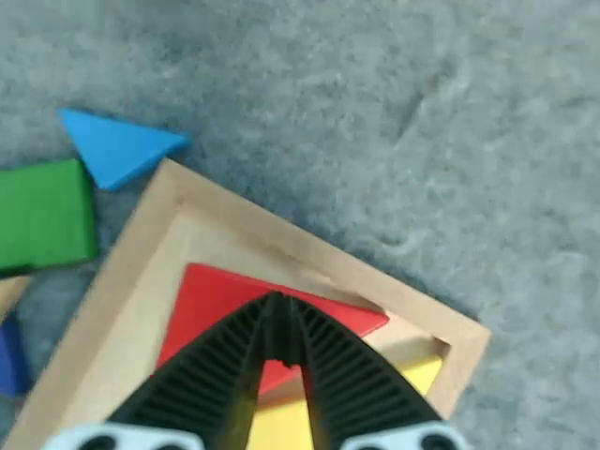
dist the point at x=379, y=254 to the red triangle at x=211, y=300? (in centimetres) Return JSON. Answer: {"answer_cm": 5.8}
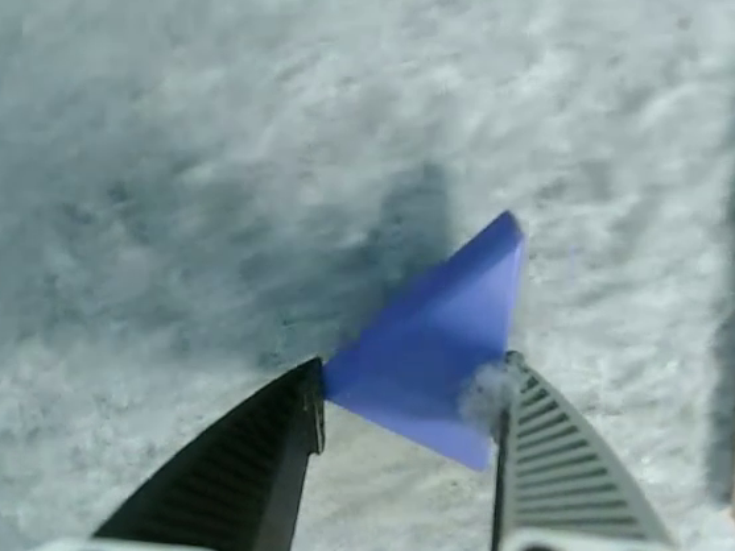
dist the point at x=248, y=17 to the dark blue triangle at x=436, y=344? (in centimetres) Return JSON. Answer: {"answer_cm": 6.3}
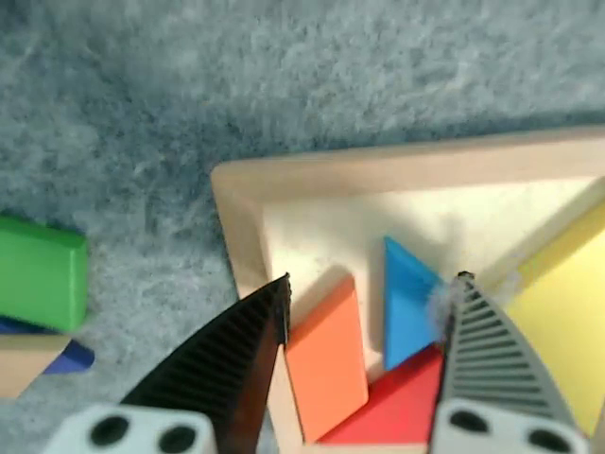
dist the blue triangle at x=406, y=303 to the point at x=393, y=38? (in centimetres) Return JSON. Answer: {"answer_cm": 7.3}
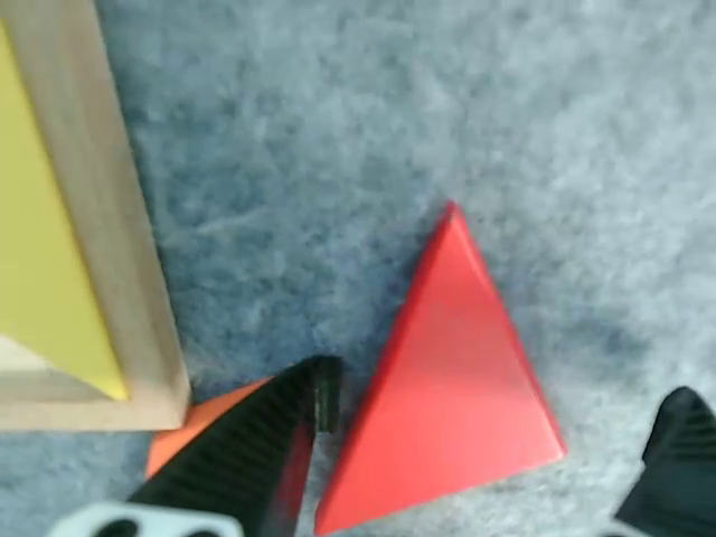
dist the worktop at x=449, y=112 to the point at x=318, y=342? (in centimetres) Return JSON. Answer: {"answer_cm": 5.6}
